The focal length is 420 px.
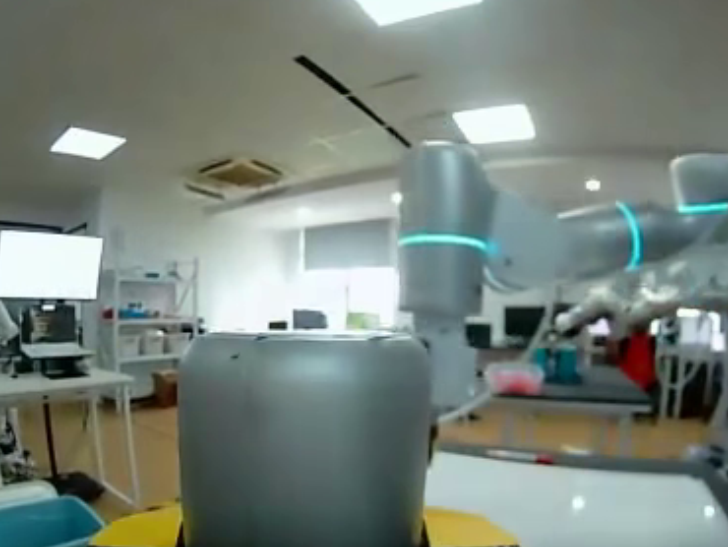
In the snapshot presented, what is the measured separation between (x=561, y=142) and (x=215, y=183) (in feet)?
12.366

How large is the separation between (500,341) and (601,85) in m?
3.404

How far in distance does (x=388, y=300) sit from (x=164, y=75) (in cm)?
411.7

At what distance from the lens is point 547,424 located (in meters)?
3.373

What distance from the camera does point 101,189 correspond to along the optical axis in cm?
424.8

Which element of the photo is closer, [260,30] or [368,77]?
[260,30]

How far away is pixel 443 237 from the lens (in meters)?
0.424

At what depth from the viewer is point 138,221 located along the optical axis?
462.8 centimetres

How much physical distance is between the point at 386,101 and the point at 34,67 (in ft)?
8.240

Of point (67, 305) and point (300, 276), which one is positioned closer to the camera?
point (67, 305)

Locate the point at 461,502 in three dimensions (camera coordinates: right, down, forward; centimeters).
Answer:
(15.6, 33.5, 54.6)

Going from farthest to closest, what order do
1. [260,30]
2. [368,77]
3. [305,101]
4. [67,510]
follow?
[305,101] > [368,77] > [260,30] > [67,510]

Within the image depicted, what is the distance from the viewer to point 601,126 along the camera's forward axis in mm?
3036

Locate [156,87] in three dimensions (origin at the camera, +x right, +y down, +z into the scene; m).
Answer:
(-1.392, -1.369, 2.473)

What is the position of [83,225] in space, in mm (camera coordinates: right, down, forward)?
(-3479, -730, 4389)

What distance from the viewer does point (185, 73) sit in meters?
2.379

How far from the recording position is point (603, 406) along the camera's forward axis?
1336mm

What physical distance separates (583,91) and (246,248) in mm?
4952

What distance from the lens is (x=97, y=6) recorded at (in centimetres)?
152.1

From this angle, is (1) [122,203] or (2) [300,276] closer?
(1) [122,203]

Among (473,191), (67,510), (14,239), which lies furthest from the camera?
(14,239)

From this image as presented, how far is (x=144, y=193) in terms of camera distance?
4706 millimetres

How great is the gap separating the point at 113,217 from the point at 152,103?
7.446ft
